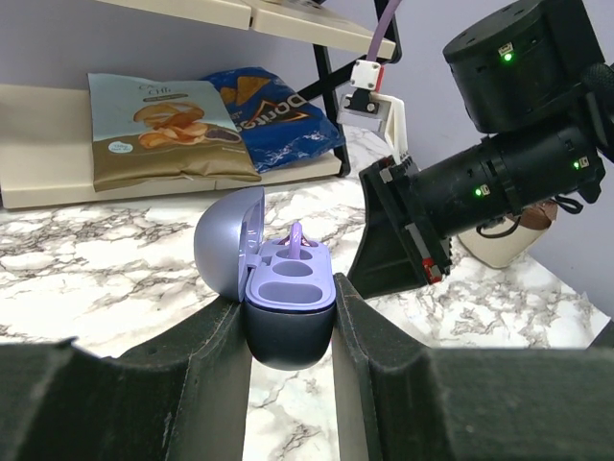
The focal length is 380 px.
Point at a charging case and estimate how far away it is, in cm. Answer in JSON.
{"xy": [286, 295], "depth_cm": 11.1}
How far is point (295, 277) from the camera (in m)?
0.116
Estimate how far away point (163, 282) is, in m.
0.376
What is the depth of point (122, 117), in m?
0.501
